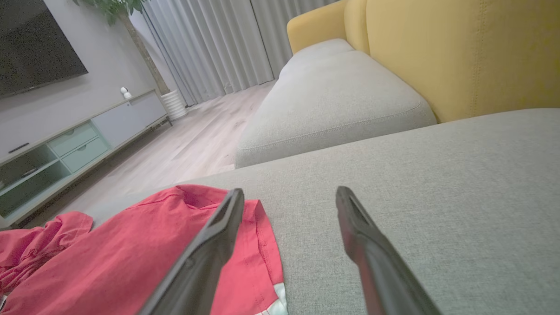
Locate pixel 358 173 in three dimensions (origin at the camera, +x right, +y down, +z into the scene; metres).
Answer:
(0.107, 0.022, 0.310)

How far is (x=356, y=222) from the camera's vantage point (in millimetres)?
80

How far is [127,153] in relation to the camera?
8.562 feet

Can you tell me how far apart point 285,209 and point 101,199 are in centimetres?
189.3

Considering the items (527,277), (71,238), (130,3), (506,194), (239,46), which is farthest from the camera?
(239,46)

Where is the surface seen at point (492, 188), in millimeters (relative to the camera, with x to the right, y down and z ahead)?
(217, 31, 219)

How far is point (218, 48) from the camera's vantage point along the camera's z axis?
3635 mm

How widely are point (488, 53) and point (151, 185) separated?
173.0 centimetres

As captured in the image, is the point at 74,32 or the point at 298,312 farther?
the point at 74,32

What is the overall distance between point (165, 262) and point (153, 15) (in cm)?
434.3

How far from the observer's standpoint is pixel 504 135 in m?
0.293

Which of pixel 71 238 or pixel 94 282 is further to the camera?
pixel 71 238

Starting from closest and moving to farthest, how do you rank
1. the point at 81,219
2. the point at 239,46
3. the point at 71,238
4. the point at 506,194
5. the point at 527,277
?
the point at 527,277 < the point at 506,194 < the point at 71,238 < the point at 81,219 < the point at 239,46

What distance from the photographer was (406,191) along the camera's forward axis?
0.828 ft

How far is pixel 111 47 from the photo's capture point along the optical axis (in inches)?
114.96

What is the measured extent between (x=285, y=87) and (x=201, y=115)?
7.415ft

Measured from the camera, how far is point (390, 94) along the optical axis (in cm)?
62.4

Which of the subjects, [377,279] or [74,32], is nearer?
[377,279]

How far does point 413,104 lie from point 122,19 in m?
3.639

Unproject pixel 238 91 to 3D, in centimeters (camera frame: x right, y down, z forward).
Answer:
(-67.1, -106.7, 385.7)

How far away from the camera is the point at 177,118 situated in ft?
11.325

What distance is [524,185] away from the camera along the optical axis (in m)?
0.210

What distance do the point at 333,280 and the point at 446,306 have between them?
8.3 cm
